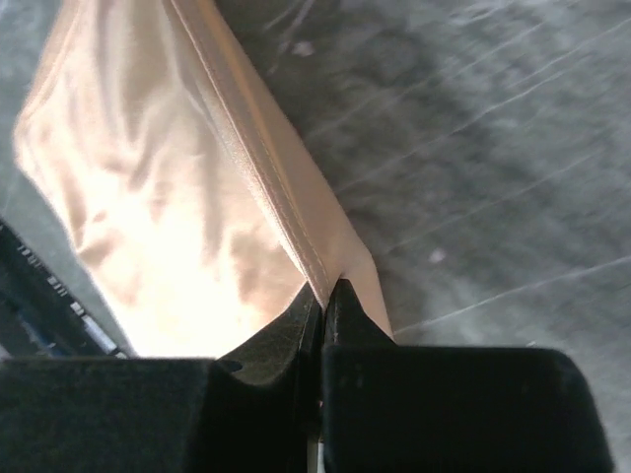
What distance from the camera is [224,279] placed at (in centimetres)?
24.8

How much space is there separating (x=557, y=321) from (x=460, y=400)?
171 mm

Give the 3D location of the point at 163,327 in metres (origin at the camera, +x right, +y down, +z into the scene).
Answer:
(-0.100, 0.060, 0.290)

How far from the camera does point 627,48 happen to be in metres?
0.137

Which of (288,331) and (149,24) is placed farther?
(149,24)

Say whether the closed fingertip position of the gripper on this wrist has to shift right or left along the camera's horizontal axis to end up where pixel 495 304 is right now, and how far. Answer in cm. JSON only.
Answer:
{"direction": "right", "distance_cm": 7.4}

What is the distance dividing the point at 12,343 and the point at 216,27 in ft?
1.135

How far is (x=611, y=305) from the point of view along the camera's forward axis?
0.162 meters

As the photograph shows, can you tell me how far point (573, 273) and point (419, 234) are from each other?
6.5 cm

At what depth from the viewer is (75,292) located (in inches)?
13.15

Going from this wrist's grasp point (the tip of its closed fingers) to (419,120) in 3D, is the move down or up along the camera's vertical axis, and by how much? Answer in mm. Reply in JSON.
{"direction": "up", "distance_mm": 67}

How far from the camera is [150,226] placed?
0.267m

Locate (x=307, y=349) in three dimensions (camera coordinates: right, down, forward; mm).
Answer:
(-2, 23, 87)

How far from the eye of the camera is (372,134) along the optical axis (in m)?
0.190

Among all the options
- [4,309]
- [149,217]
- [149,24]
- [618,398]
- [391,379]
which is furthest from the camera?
[4,309]

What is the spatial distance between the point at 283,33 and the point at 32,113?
193 millimetres

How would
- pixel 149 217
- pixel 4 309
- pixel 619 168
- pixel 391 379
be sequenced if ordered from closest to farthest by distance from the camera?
pixel 391 379, pixel 619 168, pixel 149 217, pixel 4 309

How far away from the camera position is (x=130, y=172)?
26.0 centimetres

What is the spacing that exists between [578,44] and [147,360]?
171 millimetres

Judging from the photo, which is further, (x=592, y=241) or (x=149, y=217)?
(x=149, y=217)

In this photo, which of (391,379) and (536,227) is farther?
(536,227)

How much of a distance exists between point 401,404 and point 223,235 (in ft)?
0.721

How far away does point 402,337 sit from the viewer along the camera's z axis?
0.693 feet

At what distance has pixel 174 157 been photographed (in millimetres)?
242

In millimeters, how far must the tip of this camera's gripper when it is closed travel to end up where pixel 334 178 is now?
72

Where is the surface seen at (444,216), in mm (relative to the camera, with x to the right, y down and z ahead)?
(57, -9, 184)

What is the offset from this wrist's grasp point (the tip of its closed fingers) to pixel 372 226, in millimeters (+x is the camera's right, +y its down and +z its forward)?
(21, -23, 53)
